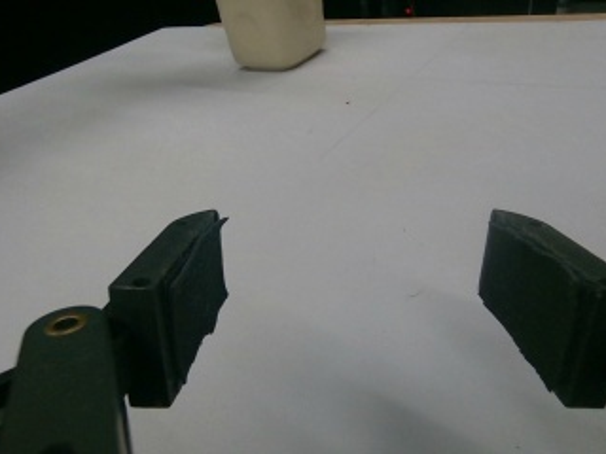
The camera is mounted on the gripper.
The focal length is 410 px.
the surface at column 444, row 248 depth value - 17 centimeters
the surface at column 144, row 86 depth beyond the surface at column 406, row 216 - 25 centimeters
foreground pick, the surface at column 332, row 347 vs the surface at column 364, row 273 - the surface at column 332, row 347
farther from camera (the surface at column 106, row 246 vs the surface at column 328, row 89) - the surface at column 328, row 89
